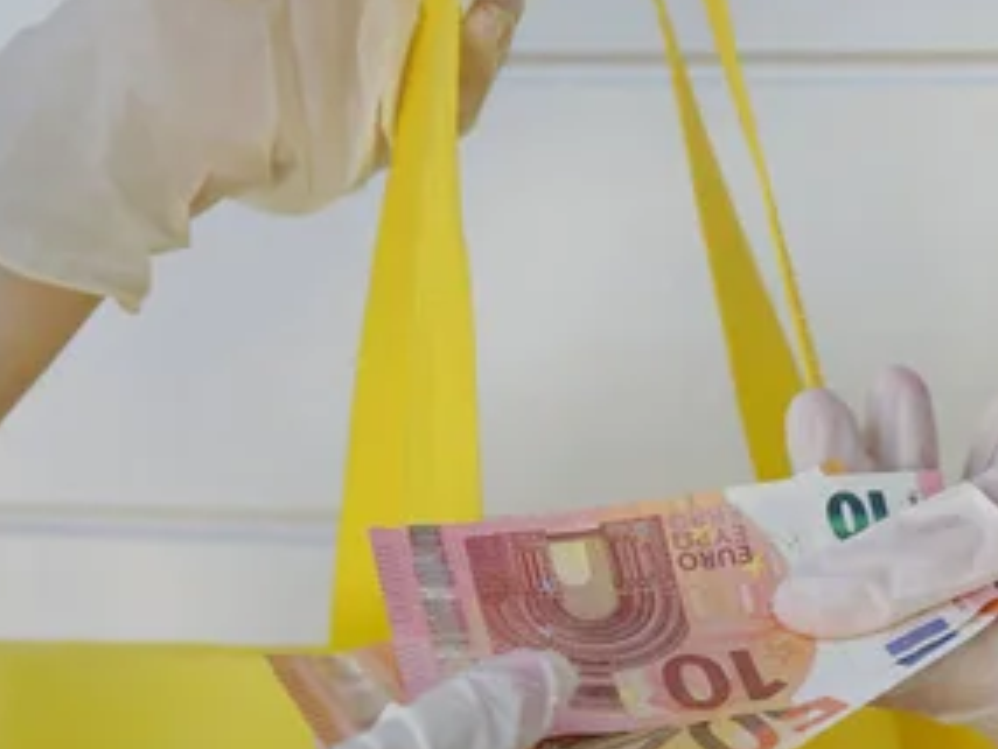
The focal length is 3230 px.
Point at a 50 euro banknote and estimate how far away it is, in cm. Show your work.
Pixel: (635, 649)
Edges: (299, 705), (992, 593)
Apparent size = sqrt((992 - 299)^2 + (705 - 593)^2) = 702 px
Actual size ≈ 14.3 cm
Depth = focal length * actual size / apparent size = 3230 * 14.3 / 702 = 65.8 cm
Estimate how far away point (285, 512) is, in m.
0.871
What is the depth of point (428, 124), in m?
0.663
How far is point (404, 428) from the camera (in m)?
0.658
